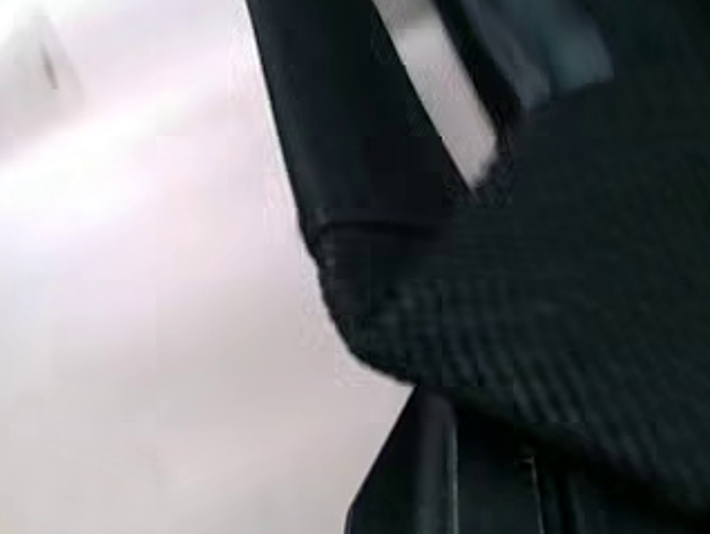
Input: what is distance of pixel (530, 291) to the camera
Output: 0.068 m.
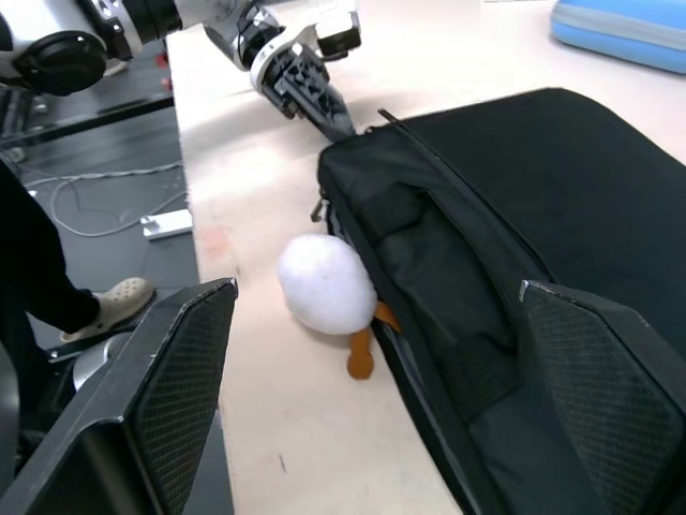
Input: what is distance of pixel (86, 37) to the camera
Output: 0.314 m.
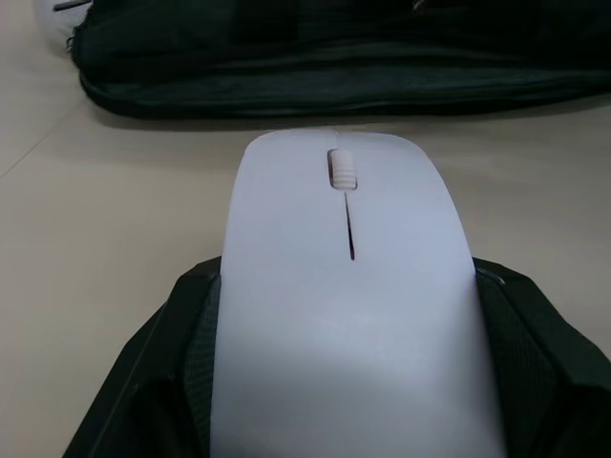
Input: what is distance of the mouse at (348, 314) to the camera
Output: 0.072 m.
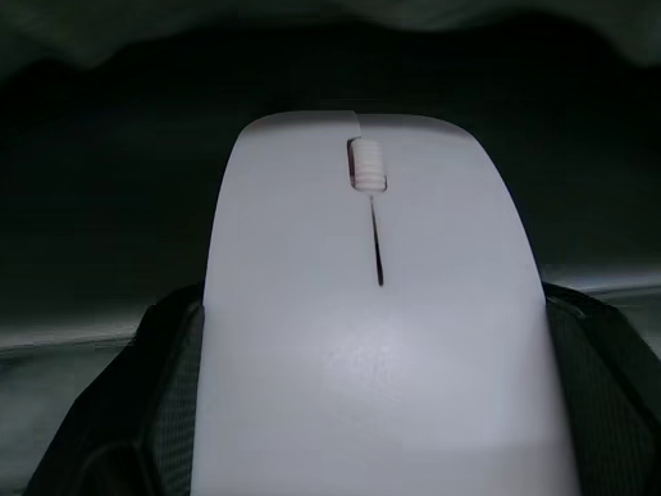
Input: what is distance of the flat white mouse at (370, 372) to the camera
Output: 0.077 m.
